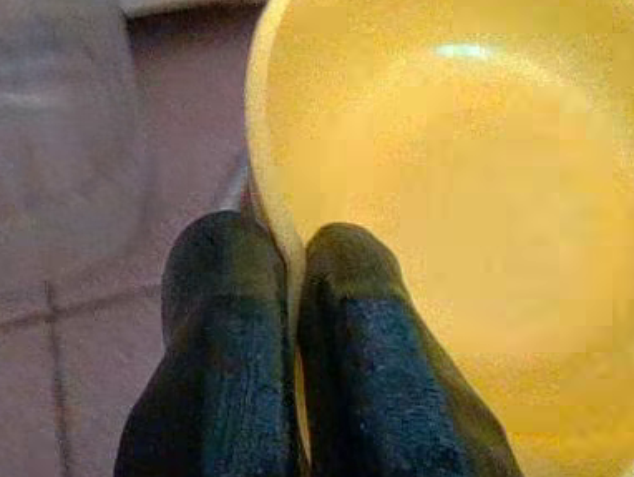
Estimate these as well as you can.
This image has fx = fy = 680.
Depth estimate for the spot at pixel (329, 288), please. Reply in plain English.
From where the picture was taken, the spot at pixel (329, 288) is about 7.7 centimeters away.
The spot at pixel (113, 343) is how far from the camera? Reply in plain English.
The distance from the camera to the spot at pixel (113, 343) is 15.8 centimeters.
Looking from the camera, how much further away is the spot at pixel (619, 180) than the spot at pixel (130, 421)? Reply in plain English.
The depth gap between the spot at pixel (130, 421) and the farther spot at pixel (619, 180) is 9.2 centimeters.
